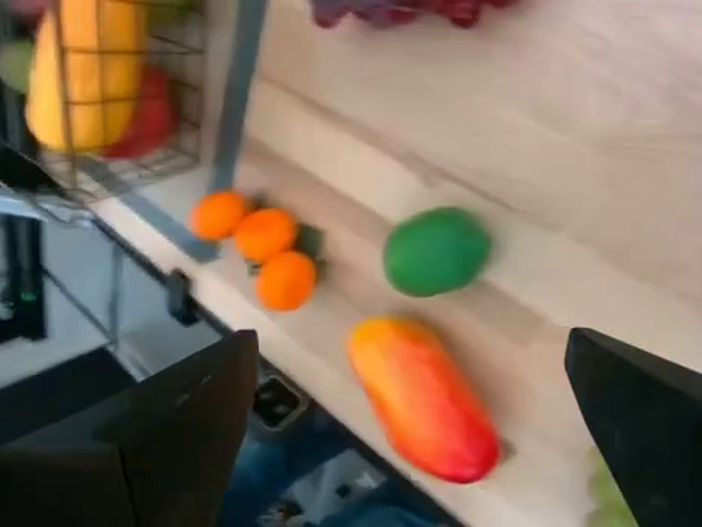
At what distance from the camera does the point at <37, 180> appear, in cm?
About 56.1 centimetres from the camera.

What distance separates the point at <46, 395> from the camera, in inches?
That's 81.7 inches.

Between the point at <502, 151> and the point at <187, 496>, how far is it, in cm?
roughly 23.2 centimetres

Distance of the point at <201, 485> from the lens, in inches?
About 3.1 inches.

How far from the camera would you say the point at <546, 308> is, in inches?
Close to 10.4 inches.

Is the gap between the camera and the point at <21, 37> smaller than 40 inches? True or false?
True.

